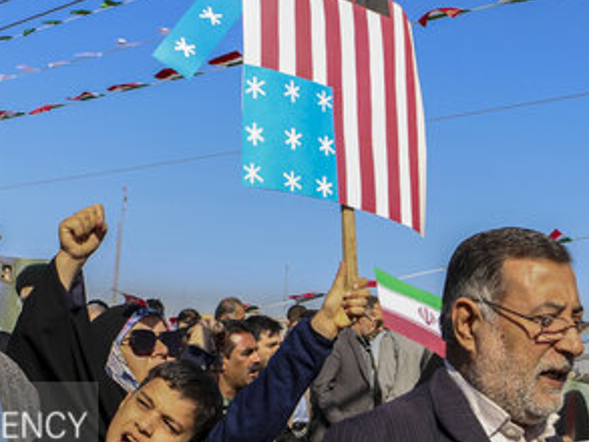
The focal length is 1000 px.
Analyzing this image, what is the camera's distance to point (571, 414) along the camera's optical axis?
27.0 ft

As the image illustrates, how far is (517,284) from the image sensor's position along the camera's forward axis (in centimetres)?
278

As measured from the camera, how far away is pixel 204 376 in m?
3.57

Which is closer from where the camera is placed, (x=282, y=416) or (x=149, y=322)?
(x=282, y=416)

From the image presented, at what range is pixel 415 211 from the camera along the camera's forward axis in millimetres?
4888

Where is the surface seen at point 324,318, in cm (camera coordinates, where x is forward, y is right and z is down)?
(341, 10, 33)

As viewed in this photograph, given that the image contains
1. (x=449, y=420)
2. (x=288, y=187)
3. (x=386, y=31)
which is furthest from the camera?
(x=386, y=31)

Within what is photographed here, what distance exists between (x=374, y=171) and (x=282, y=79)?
64 cm

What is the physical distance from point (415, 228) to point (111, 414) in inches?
68.6

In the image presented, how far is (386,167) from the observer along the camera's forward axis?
4.72 meters

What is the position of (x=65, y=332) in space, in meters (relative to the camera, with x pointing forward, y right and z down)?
(3.57, -0.81, 0.40)

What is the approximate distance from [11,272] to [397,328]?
6.50 m

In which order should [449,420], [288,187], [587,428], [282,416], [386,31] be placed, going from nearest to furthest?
1. [449,420]
2. [282,416]
3. [288,187]
4. [386,31]
5. [587,428]

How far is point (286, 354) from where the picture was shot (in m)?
3.37

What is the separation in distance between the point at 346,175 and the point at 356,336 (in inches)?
141

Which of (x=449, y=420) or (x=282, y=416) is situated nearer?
(x=449, y=420)

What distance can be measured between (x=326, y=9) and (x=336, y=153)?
0.71 m

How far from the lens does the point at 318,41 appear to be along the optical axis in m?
4.54

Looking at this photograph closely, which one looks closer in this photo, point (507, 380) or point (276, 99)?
point (507, 380)

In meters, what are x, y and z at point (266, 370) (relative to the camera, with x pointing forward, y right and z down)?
(3.32, -0.09, 0.49)

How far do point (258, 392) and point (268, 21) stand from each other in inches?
70.6

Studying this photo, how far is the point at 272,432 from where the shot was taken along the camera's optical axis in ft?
10.8

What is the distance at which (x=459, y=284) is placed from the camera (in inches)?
114
